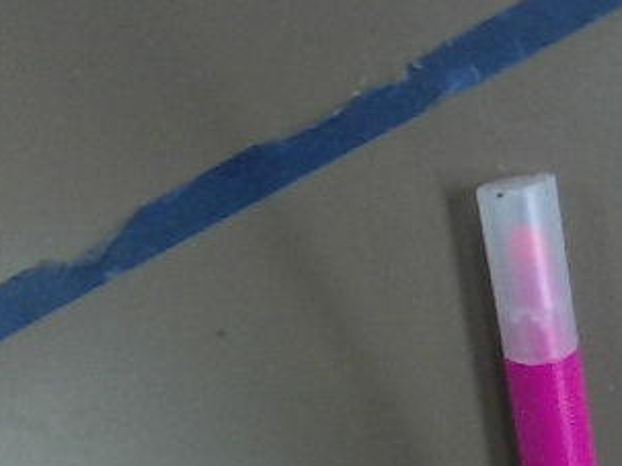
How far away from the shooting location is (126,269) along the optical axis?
0.20 meters

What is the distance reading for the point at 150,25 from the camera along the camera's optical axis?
191 millimetres

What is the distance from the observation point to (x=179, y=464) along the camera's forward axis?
20.6cm

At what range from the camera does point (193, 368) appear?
0.20 meters

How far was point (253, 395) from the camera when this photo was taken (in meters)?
0.20

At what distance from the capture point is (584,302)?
0.19 m

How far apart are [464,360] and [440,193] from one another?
0.04 metres

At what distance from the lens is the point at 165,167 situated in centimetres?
19.5

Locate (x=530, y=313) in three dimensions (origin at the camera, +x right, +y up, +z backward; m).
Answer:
(0.043, -0.015, -0.183)

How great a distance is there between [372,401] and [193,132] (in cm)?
6.5

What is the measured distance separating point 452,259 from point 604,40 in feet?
0.17

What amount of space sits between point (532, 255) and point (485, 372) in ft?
0.10

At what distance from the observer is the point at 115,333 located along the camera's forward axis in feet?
0.66

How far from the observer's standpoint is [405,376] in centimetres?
19.9

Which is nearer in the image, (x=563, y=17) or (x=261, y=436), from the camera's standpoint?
(x=563, y=17)

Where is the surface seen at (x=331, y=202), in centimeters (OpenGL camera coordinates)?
(0.4, 0.6, -19.4)

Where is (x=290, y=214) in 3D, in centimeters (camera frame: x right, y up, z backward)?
(-0.4, 0.4, -19.5)

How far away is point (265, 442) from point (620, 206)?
89 millimetres

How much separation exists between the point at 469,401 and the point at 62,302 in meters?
0.09
